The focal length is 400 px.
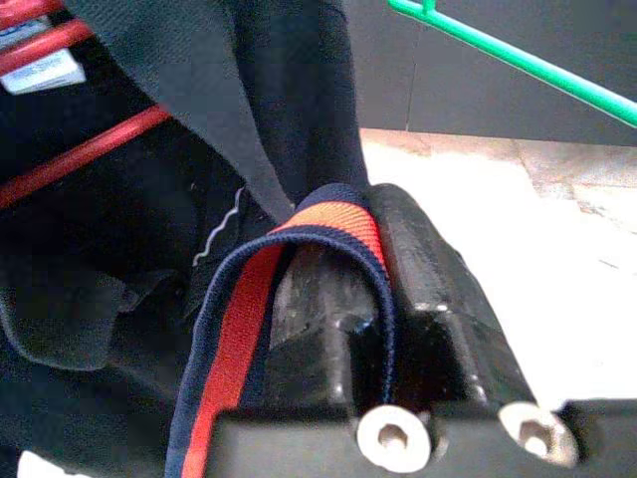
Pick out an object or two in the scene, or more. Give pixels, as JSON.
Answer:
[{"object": "navy-and-orange band", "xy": [251, 309]}]

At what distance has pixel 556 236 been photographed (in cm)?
93.6

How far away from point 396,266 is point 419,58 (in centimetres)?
78.3

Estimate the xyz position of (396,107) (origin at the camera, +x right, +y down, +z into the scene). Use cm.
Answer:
(16.5, -26.1, 83.6)

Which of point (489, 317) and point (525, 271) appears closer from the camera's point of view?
point (489, 317)

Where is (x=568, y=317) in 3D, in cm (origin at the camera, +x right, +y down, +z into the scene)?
(51.3, 17.4, 81.2)

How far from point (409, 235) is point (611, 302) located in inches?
38.37

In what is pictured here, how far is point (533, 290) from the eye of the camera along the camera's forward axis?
0.85 meters

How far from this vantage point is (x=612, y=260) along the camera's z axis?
88.8cm

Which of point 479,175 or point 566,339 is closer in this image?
point 566,339

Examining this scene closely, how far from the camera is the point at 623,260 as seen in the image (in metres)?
0.89

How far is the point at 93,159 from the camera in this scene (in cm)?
16.4

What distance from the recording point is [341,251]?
63mm

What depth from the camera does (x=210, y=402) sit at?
0.280ft

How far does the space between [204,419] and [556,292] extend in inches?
36.82

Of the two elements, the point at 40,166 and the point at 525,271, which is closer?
the point at 40,166

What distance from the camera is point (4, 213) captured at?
0.532 ft

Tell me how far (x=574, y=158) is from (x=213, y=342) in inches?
49.65
